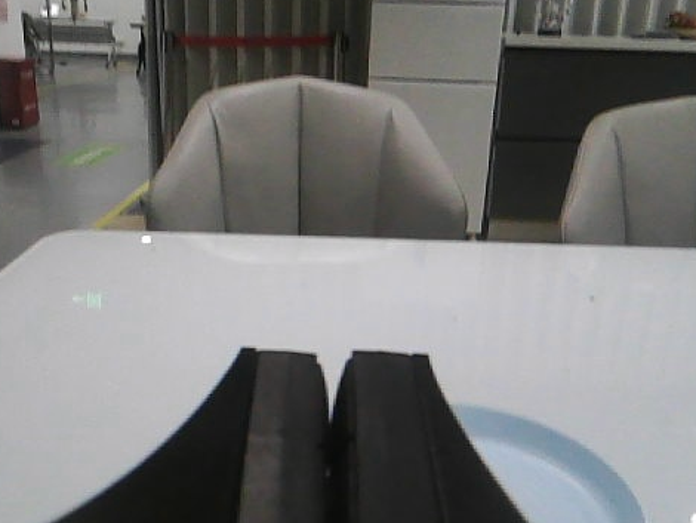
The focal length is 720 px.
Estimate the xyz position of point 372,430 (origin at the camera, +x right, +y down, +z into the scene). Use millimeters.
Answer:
(3, 22, 94)

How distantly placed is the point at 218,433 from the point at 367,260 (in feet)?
2.47

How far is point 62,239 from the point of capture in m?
0.88

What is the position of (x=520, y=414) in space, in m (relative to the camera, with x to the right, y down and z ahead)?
(0.124, 0.110, 0.532)

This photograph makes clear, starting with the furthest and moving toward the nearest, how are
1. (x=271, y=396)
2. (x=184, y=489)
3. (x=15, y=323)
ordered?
(x=15, y=323)
(x=271, y=396)
(x=184, y=489)

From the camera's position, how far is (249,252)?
85.8cm

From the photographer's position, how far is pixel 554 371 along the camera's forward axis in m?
0.60

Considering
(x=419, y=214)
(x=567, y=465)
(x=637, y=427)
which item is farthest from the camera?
(x=419, y=214)

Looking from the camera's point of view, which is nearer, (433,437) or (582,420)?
(433,437)

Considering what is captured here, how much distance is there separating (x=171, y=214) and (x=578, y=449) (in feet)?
2.42

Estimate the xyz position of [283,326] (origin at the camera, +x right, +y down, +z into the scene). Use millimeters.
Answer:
(-59, 59, 663)

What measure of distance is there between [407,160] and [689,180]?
0.42m

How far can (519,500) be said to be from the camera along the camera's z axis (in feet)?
1.44

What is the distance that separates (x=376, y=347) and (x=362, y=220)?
0.56 meters

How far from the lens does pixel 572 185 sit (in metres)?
1.06

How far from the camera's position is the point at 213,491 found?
0.08m

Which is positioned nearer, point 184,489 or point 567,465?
point 184,489

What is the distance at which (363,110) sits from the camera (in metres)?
1.18

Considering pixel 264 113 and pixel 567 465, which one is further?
pixel 264 113

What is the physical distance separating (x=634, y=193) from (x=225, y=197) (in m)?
0.62

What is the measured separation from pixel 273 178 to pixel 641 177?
0.56 meters

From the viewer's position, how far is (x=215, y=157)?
44.49 inches

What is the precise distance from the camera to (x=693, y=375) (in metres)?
0.60
